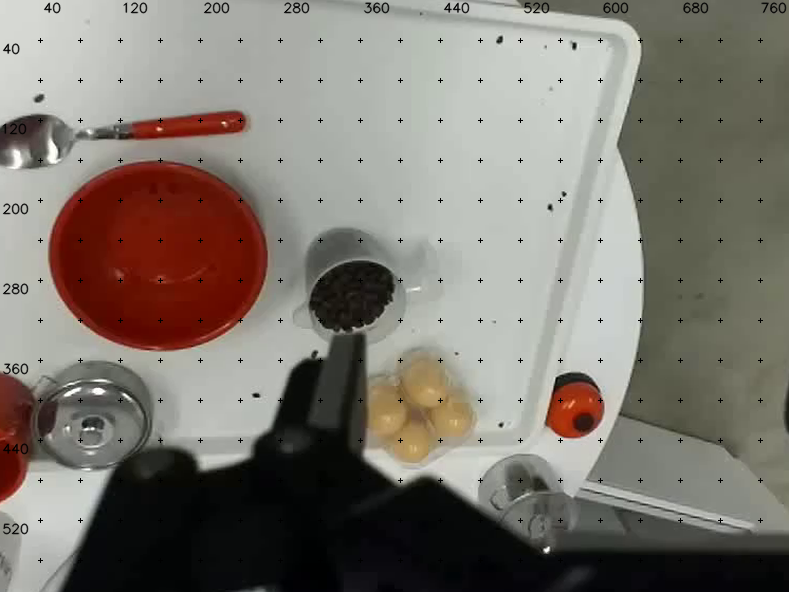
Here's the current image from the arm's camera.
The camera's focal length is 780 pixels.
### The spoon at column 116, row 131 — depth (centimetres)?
60.5

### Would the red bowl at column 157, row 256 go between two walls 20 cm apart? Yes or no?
yes

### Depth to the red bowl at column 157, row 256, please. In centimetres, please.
64.8

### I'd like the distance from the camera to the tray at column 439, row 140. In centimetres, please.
67.8

